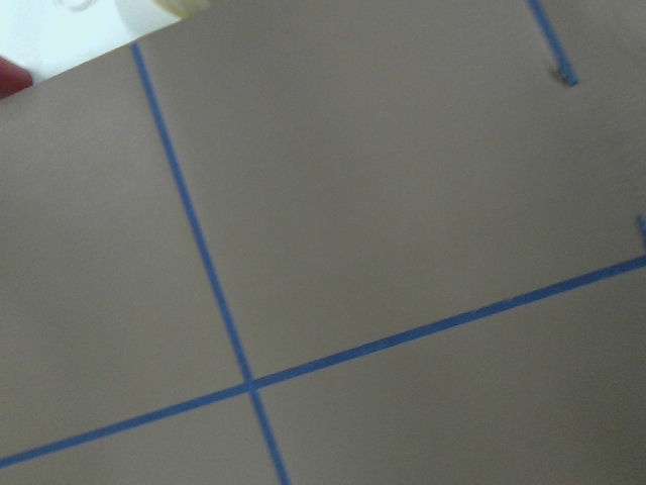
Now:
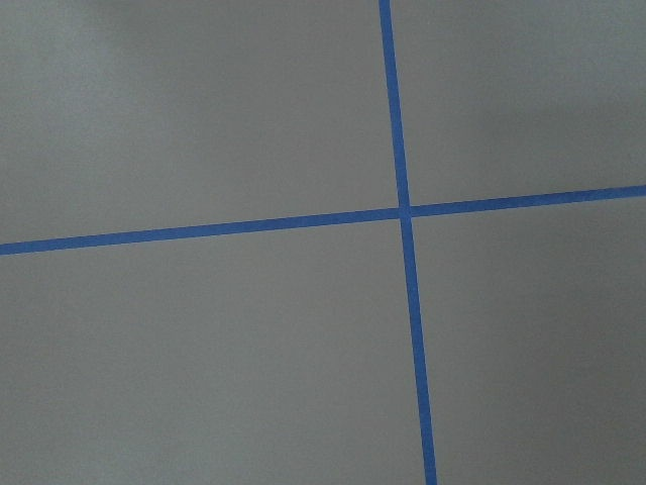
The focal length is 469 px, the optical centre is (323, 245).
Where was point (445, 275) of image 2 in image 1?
[301, 435]
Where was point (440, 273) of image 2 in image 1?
[296, 434]
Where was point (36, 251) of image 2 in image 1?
out of view
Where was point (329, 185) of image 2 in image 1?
[185, 374]
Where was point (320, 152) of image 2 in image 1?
[171, 346]
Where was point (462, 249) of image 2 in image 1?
[310, 407]
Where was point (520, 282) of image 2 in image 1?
[368, 428]
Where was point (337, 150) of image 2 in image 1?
[185, 341]
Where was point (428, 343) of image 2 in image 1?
out of view
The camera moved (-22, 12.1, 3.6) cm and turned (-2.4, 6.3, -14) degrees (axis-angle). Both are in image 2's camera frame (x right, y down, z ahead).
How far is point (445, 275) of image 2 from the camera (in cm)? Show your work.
In image 1: (301, 435)
Lens distortion: small
With the camera's turn undone = (301, 435) rotated by (2.4, -6.3, 14) degrees = (207, 398)
Disparity in x = 207 - 445 = -238 px
Pixels from centre = 207 - 323 = -116 px
Depth = (focal length × move right - pixels from centre × move ahead) / disparity = (469 × (-22) - (-116) × 3.6) / (-238) = (-10318 - (-417.6)) / (-238) = -9900.4 / (-238) = 41.6 cm
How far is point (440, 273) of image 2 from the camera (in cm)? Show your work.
In image 1: (296, 434)
Lens distortion: small
With the camera's turn undone = (296, 434) rotated by (2.4, -6.3, 14) degrees = (202, 396)
Disparity in x = 202 - 440 = -238 px
Pixels from centre = 202 - 323 = -121 px
Depth = (focal length × move right - pixels from centre × move ahead) / disparity = (469 × (-22) - (-121) × 3.6) / (-238) = (-10318 - (-435.6)) / (-238) = -9882.4 / (-238) = 41.5 cm
